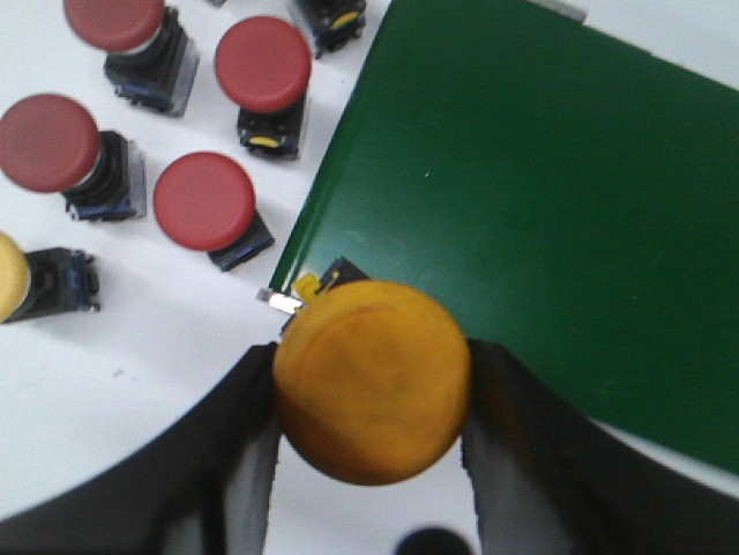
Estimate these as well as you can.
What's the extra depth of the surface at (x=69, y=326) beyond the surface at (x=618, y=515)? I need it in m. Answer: 0.220 m
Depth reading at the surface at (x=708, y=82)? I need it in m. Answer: 0.242 m
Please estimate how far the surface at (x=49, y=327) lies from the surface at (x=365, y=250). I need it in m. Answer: 0.169 m
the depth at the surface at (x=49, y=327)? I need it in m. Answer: 0.279 m
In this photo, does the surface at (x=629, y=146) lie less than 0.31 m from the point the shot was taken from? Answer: yes
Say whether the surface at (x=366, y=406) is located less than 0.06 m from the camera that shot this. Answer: no
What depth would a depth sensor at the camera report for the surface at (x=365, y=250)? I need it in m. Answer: 0.225 m
